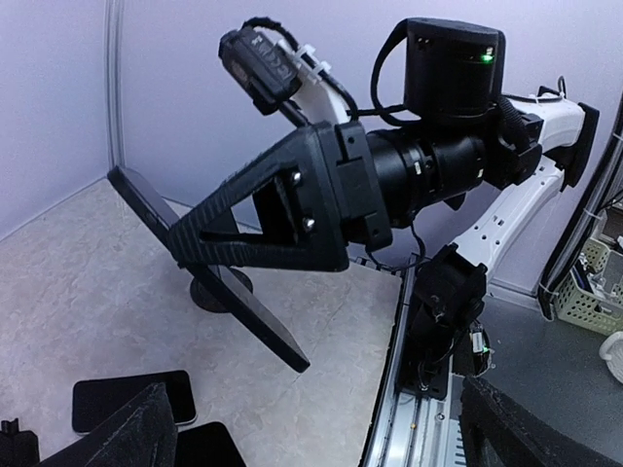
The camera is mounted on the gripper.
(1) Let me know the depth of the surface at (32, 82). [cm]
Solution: 45.8
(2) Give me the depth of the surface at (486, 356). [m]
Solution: 0.446
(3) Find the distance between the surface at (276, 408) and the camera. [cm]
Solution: 35.3
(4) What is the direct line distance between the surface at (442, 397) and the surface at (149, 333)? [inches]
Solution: 15.2
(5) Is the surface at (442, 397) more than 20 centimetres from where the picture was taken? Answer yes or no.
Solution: Yes.
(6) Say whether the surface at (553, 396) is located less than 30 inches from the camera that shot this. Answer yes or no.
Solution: Yes.
